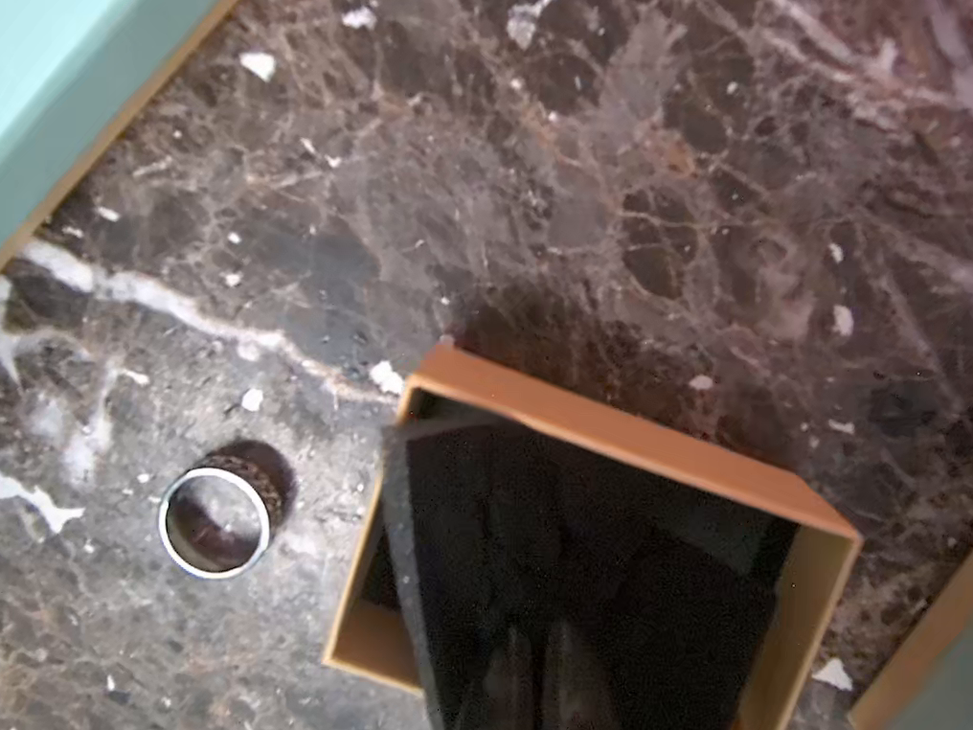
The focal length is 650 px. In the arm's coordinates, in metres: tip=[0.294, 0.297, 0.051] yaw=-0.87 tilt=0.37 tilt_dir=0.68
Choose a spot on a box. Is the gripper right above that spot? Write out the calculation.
Box: pixel (819, 553)
Spot straight below the gripper: (529, 667)
Error right in the image ≈ 0.050 m
Error up in the image ≈ 0.009 m
Image right, in the arm's axes = (cos(yaw), sin(yaw)) = (cos(-0.87), sin(-0.87)) = (0.645, -0.764)
Image up, in the arm's axes = (-sin(yaw), cos(yaw)) = (0.764, 0.645)
Move = error right * image right + error up * image up = 0.050 * (0.645, -0.764) + 0.009 * (0.764, 0.645) = (0.039, -0.032) m
Target = tip + move = (0.294, 0.297) + (0.039, -0.032) = (0.333, 0.265) m
Length of the move = sqrt(0.039^2 + (-0.032)^2) = 0.050 m
Lined up (within 0.02 m)? 0.050 >= 0.02, so no
